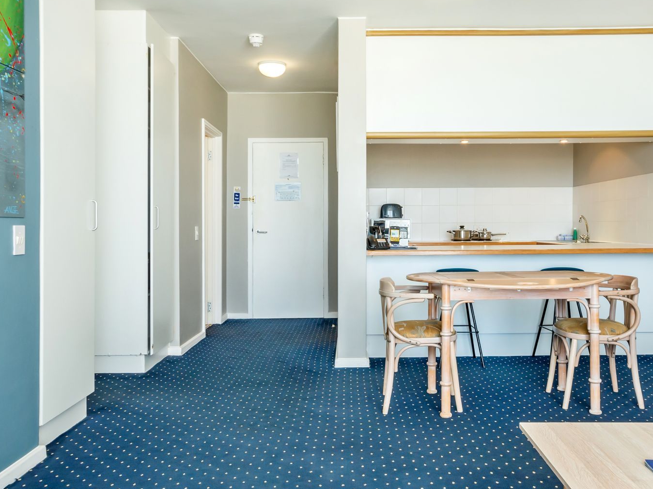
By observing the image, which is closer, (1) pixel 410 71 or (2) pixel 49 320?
(2) pixel 49 320

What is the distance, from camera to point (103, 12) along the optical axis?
392cm

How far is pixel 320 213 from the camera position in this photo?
20.5 ft

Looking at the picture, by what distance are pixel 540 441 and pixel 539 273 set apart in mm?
2204

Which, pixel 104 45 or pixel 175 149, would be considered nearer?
pixel 104 45

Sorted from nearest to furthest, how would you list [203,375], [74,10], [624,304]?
[74,10] → [624,304] → [203,375]

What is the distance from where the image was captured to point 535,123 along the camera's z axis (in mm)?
4269

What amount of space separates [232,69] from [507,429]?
14.5ft

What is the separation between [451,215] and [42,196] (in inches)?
174

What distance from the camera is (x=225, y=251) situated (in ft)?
20.5

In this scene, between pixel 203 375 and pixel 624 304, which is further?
pixel 203 375

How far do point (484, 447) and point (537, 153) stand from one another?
14.0 ft

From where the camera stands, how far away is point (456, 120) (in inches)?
168

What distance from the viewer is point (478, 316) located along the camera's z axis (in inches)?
171

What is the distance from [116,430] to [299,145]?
4.12 meters

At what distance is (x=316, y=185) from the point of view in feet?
20.5

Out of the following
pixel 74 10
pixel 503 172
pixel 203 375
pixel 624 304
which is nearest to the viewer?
pixel 74 10

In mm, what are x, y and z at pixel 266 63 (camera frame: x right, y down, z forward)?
(-588, -1804, 5017)

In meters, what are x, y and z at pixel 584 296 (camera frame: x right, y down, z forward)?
(1.59, 0.32, 3.04)

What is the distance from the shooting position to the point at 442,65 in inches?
168

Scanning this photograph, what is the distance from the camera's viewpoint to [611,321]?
322 cm

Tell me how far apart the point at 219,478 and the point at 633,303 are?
258 cm

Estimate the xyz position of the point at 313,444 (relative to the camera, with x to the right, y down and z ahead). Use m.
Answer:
(-0.07, 1.05, 2.67)
